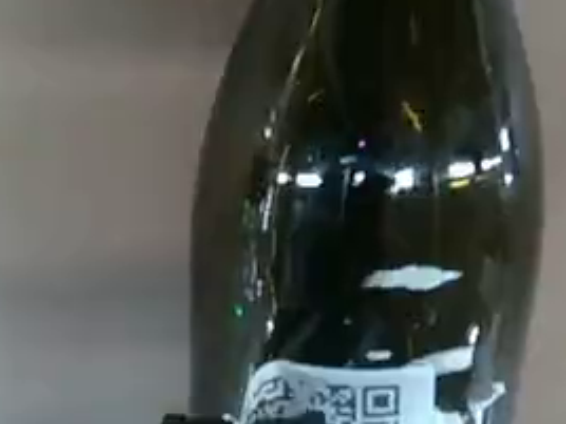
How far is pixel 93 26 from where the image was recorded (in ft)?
0.711

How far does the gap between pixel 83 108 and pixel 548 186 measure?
0.140 metres

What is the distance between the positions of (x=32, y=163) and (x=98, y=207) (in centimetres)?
2.2

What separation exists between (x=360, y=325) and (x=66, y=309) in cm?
11.8

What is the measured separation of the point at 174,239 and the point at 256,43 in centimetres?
7.0

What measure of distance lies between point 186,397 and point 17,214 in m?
0.082

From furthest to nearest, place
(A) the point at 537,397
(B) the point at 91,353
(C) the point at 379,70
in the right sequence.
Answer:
(A) the point at 537,397 → (B) the point at 91,353 → (C) the point at 379,70

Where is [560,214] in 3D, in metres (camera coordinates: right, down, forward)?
(0.086, 0.001, 0.253)

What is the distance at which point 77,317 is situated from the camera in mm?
253

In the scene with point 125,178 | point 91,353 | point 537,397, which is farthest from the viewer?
point 537,397

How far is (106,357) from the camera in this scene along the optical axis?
26.0cm

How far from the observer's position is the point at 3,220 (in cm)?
23.8

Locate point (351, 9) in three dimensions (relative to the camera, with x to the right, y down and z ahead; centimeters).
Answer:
(1.5, -4.4, 17.6)

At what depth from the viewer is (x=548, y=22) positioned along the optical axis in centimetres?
22.8

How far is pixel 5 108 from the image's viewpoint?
8.82 inches

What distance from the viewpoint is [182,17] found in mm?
218

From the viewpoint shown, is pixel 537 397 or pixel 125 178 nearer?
pixel 125 178

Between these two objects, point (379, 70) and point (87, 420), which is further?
point (87, 420)

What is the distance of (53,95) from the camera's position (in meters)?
0.224

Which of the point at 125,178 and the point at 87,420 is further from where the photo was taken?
the point at 87,420

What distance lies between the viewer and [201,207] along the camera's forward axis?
0.761 ft

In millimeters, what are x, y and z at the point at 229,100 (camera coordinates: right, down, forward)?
(-14, -30, 216)

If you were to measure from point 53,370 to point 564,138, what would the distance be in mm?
174
